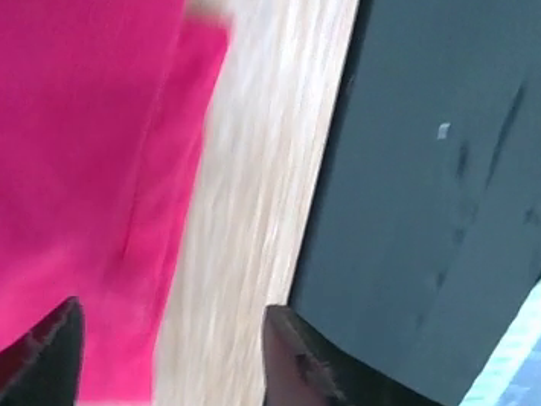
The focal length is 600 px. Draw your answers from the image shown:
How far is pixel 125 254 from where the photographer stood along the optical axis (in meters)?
0.202

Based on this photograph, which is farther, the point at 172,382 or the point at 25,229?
the point at 172,382

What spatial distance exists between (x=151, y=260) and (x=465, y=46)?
122 millimetres

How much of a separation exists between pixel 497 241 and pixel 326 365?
165 millimetres

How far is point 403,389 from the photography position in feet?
0.305

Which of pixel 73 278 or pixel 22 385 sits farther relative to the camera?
pixel 73 278

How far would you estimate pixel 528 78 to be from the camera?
0.669 feet

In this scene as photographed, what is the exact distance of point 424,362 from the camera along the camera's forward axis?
29.0 cm

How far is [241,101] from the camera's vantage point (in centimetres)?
18.8

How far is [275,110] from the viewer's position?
19.3 centimetres

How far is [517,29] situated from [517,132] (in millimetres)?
38

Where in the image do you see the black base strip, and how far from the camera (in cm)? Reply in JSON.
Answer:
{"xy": [464, 144], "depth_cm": 21.5}

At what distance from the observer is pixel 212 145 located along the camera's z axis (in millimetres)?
196

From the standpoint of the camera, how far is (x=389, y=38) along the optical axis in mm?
186

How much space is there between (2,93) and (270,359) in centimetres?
10.4

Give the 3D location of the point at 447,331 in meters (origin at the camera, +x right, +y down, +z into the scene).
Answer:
(0.079, 0.058, 0.278)

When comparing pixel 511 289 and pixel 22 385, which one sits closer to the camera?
pixel 22 385

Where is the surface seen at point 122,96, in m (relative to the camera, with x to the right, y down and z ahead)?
(-0.043, -0.031, 0.172)
